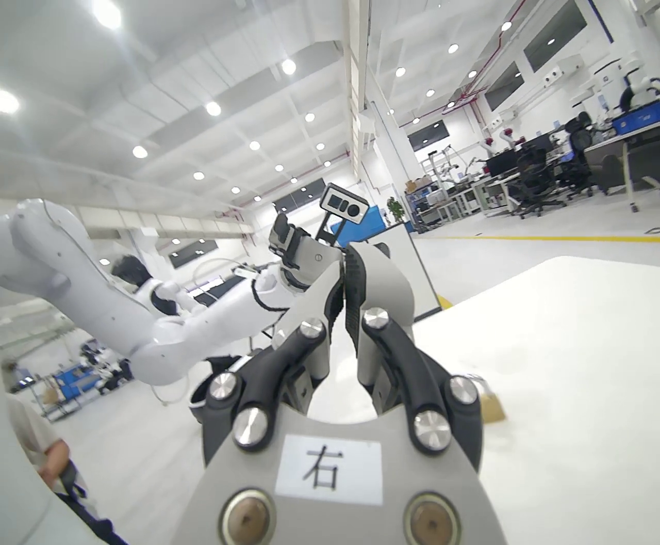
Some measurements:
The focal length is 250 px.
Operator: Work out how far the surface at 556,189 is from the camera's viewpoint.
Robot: I'd estimate 3906 millimetres.
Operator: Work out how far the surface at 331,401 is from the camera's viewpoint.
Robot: I'd estimate 478 millimetres.
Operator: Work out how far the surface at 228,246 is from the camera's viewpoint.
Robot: I'd estimate 6601 millimetres.
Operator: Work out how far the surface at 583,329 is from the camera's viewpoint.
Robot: I'd estimate 325 millimetres.
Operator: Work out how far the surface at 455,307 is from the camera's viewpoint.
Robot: I'd estimate 581 millimetres.
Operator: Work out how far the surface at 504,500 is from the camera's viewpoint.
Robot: I'd estimate 193 millimetres.
